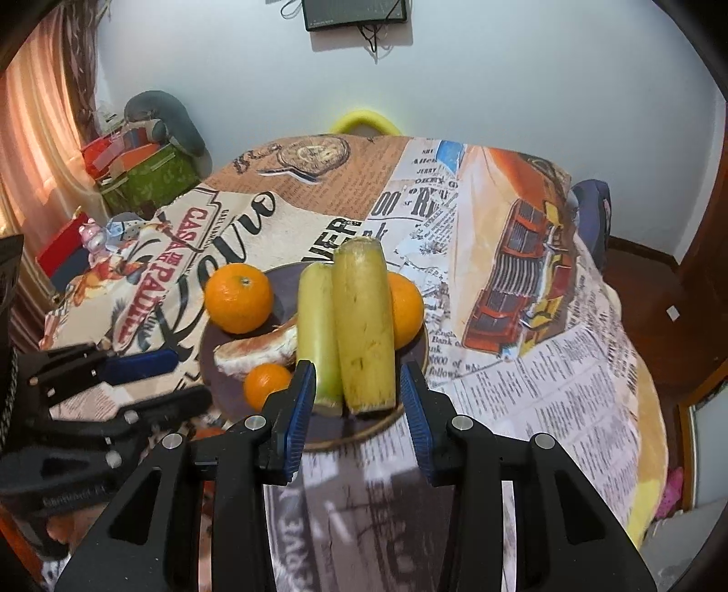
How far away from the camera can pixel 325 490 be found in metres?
0.158

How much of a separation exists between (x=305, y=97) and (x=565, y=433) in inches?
53.78

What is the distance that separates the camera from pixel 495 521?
4.0cm

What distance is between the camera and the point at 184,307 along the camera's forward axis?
0.279 metres

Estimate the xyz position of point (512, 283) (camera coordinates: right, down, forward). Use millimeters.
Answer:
(164, -20, 263)

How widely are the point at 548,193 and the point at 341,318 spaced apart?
15.52 inches

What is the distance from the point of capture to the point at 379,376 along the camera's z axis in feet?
0.527

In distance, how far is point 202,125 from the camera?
3.693 ft

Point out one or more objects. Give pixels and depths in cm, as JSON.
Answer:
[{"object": "orange", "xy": [407, 310], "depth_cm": 20.5}]

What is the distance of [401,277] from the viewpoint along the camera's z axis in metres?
0.220

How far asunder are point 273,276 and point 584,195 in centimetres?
128.3

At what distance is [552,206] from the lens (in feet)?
1.086

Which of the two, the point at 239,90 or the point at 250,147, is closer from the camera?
the point at 239,90

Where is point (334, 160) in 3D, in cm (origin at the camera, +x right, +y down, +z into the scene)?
(-3.7, -24.5, 44.4)

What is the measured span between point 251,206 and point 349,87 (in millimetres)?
955

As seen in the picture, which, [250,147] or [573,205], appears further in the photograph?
[250,147]

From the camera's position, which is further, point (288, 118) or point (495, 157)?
point (288, 118)

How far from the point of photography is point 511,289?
259mm
